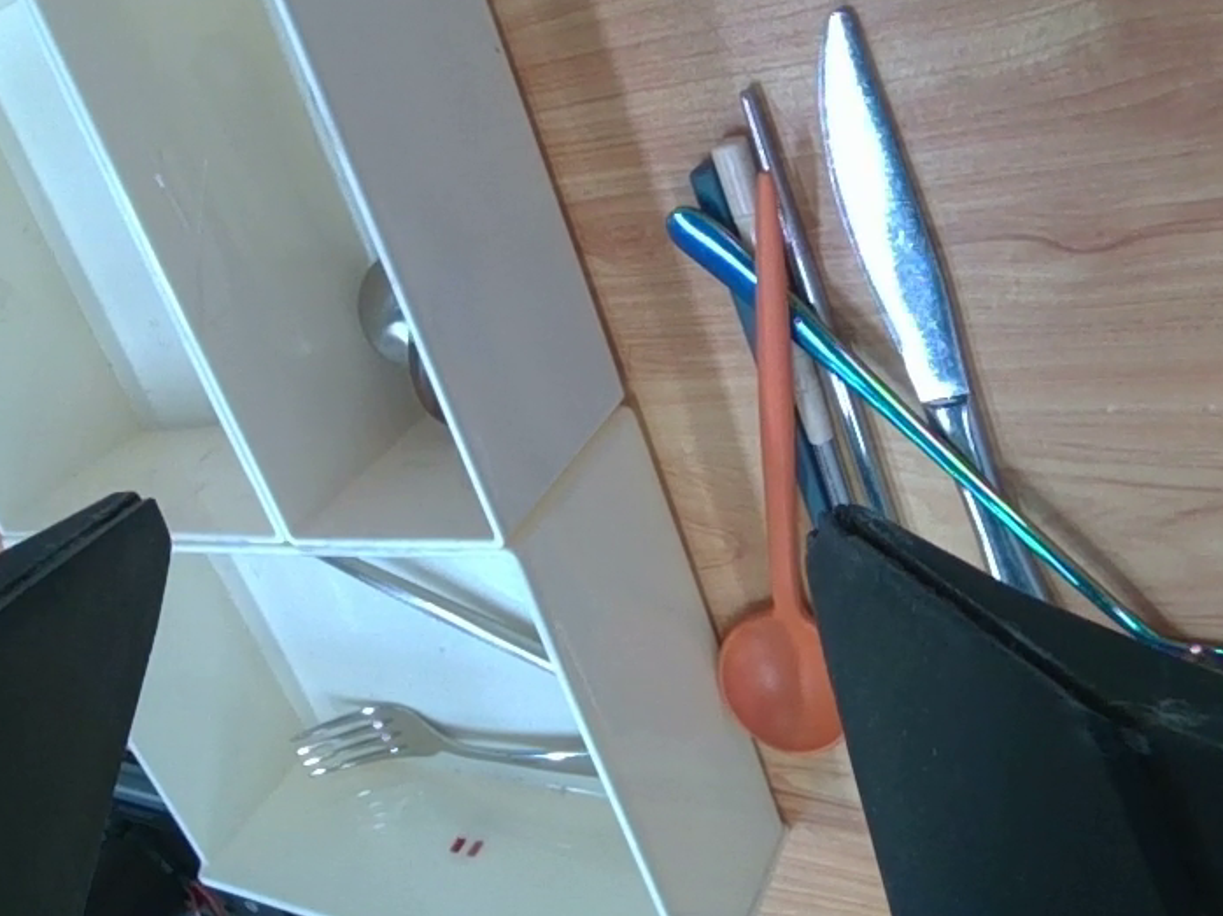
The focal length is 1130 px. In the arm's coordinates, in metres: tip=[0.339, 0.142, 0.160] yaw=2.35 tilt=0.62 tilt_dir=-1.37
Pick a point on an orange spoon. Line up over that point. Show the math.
Orange spoon: at (775, 671)
Spot straight below the gripper: (818, 162)
Offset right in the image ≈ 0.011 m (measured in the arm's xy plane; from this camera angle, the point appears left of the landing spot)
Offset up in the image ≈ -0.148 m
Image right, in the arm's axes = (cos(yaw), sin(yaw)) = (cos(2.35), sin(2.35)) = (-0.703, 0.711)
Image up, in the arm's axes = (-sin(yaw), cos(yaw)) = (-0.711, -0.703)
Move = offset right · image right + offset up · image up = 0.011 · (-0.703, 0.711) + (-0.148) · (-0.711, -0.703) = (0.097, 0.112) m
Goal = tip + move = (0.339, 0.142) + (0.097, 0.112) = (0.436, 0.254) m
Distance to move = √(0.097² + 0.112²) = 0.148 m
Already lined up (within 0.02 m)? 0.148 ≥ 0.02, so no
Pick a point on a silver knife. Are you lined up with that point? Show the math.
Silver knife: at (890, 254)
Spot straight below the gripper: (818, 162)
Offset right in the image ≈ 0.020 m
Offset up in the image ≈ -0.017 m
Image right, in the arm's axes = (cos(yaw), sin(yaw)) = (cos(2.35), sin(2.35)) = (-0.703, 0.711)
Image up, in the arm's axes = (-sin(yaw), cos(yaw)) = (-0.711, -0.703)
Move = offset right · image right + offset up · image up = 0.020 · (-0.703, 0.711) + (-0.017) · (-0.711, -0.703) = (-0.002, 0.026) m
Goal = tip + move = (0.339, 0.142) + (-0.002, 0.026) = (0.337, 0.168) m
Distance to move = √((-0.002)² + 0.026²) = 0.026 m
Lined up (within 0.02 m)? 0.026 ≥ 0.02, so no
